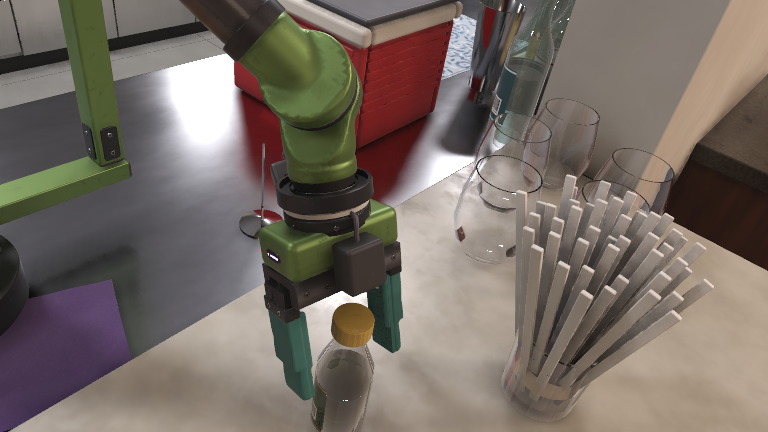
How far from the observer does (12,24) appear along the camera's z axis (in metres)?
2.60

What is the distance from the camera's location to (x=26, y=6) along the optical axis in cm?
260.8

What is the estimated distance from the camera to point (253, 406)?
535 mm

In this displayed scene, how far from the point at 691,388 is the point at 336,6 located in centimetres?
67.4

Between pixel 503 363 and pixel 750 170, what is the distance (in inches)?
32.82

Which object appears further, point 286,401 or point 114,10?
point 114,10

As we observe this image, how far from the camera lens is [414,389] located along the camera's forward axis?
1.888 feet

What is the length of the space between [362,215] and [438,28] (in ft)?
2.18

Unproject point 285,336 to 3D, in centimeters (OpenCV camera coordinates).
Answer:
(-7.1, 8.7, 42.4)

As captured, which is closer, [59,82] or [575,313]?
[575,313]

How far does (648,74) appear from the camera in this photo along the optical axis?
2.698ft

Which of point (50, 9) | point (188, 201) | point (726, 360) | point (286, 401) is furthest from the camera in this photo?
point (50, 9)

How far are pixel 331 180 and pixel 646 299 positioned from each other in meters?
0.24

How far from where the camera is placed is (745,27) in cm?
94.1

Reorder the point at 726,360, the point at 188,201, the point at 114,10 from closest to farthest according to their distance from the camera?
1. the point at 726,360
2. the point at 188,201
3. the point at 114,10

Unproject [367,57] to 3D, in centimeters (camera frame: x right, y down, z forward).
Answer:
(-2.5, -23.7, 87.5)

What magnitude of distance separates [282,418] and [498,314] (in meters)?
0.27

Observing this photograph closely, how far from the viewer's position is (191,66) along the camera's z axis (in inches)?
44.57

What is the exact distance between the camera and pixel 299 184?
0.41m

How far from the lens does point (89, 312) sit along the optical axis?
24.99 inches

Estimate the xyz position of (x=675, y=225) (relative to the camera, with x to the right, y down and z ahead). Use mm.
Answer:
(434, 14, 871)

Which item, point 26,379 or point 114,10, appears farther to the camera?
point 114,10

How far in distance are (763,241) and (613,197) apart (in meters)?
0.87
